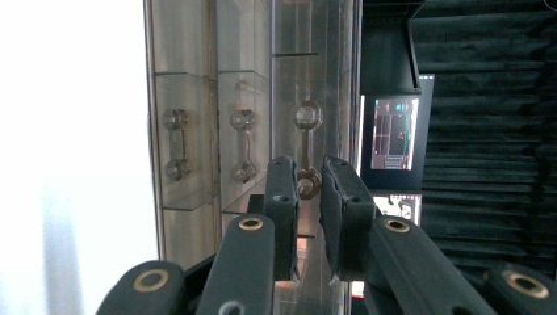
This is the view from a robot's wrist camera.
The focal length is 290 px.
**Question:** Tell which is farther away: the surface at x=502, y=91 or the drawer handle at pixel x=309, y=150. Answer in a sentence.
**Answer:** Of the surface at x=502, y=91 and the drawer handle at pixel x=309, y=150, the one with the larger depth is the surface at x=502, y=91.

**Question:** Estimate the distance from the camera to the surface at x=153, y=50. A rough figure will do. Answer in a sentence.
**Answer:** In this image, the depth of the surface at x=153, y=50 is roughly 13 cm.

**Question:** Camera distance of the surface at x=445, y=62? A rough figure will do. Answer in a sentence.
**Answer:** The picture puts the surface at x=445, y=62 at a depth of 169 cm.

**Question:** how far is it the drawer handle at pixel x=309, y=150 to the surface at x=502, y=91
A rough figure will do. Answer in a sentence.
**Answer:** The segment joining the drawer handle at pixel x=309, y=150 and the surface at x=502, y=91 has a length of 207 cm.

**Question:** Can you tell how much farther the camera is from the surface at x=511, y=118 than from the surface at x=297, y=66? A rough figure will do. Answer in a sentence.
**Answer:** The distance from the camera to the surface at x=511, y=118 minus the distance to the surface at x=297, y=66 comes out to 155 cm.

